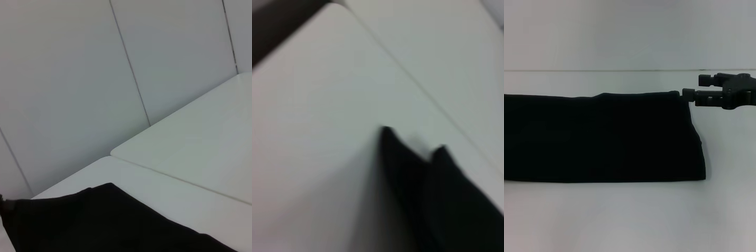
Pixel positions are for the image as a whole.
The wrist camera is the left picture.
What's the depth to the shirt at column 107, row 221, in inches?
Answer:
Around 21.7 inches.
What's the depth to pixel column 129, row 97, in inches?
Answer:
Around 36.1 inches.
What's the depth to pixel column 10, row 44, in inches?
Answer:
Around 28.9 inches.
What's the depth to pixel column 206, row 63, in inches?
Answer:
Around 41.0 inches.
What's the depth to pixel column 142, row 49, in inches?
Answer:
Around 35.8 inches.
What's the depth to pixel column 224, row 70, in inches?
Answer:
Around 42.8 inches.
